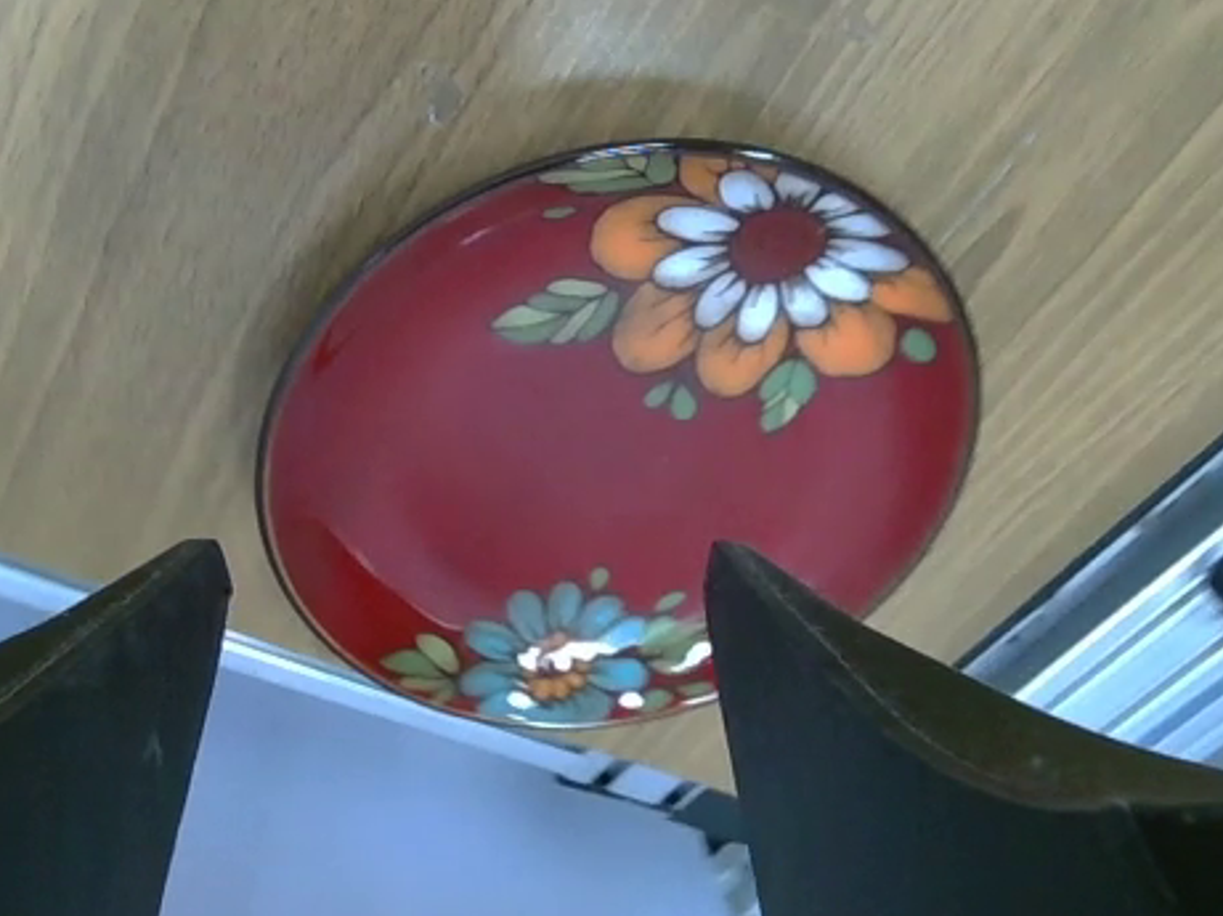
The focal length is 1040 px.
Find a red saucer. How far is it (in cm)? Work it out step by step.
Pixel: (640, 354)
Endpoints: (301, 606), (929, 255)
Span in the image = sqrt((929 - 301)^2 + (606 - 255)^2) = 719 px
Actual span ≈ 15.4 cm
Distance = focal length * actual span / span in the image = 1040 * 15.4 / 719 = 22.3 cm
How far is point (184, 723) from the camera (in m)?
0.130
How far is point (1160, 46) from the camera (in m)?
0.203
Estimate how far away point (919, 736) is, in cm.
7.9
